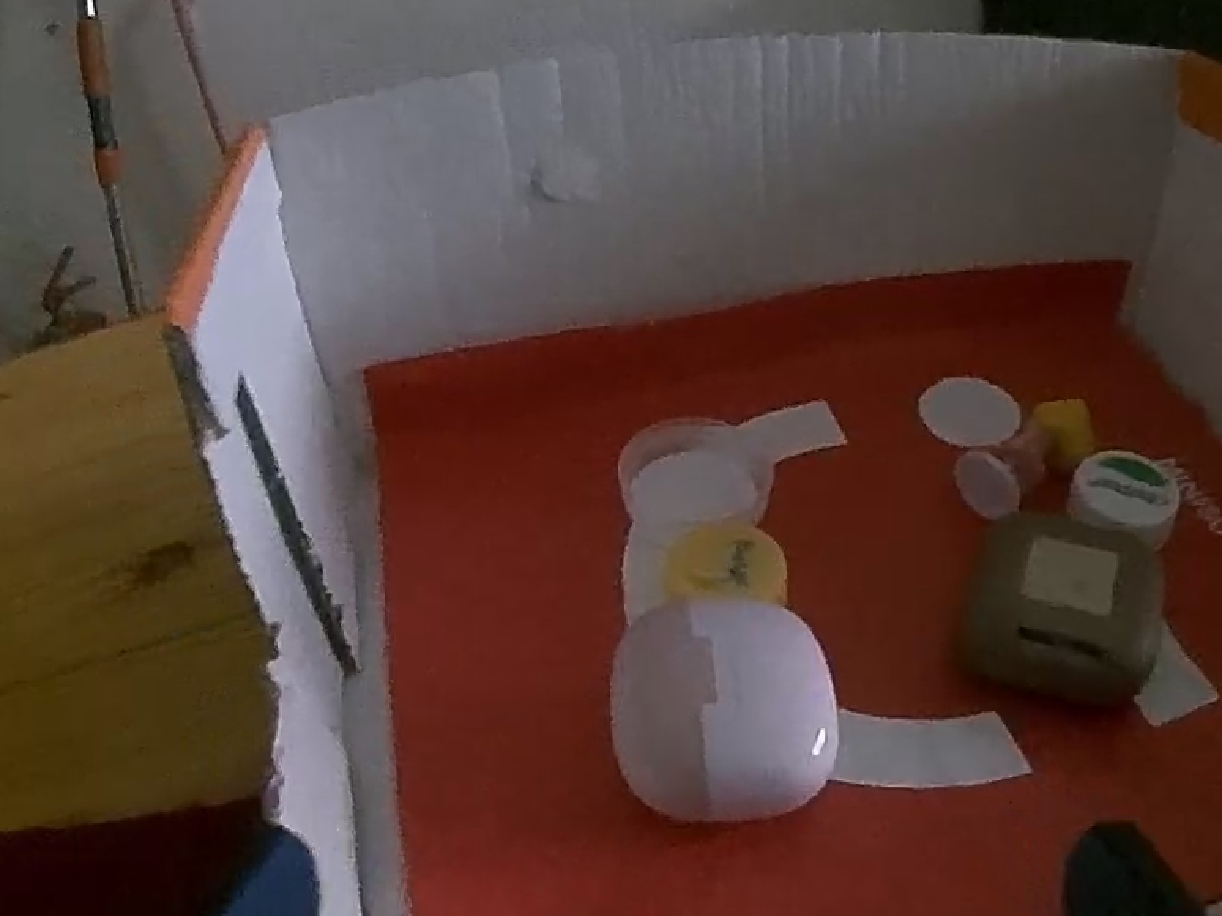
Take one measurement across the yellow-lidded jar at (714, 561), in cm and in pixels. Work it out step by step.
True span ~ 3.0 cm
Edges: (661, 560), (785, 564)
Span in the image = sqrt((785 - 661)**2 + (564 - 560)**2) = 124 px
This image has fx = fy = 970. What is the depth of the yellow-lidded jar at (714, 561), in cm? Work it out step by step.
Distance = focal length * true span / span in the image = 970 * 3.0 / 124 = 23.5 cm
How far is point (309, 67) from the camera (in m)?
1.058
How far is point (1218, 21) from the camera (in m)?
0.807
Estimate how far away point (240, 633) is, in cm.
24.4
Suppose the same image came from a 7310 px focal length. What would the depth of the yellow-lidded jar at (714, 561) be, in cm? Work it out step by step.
Distance = focal length * true span / span in the image = 7310 * 3.0 / 124 = 176.9 cm
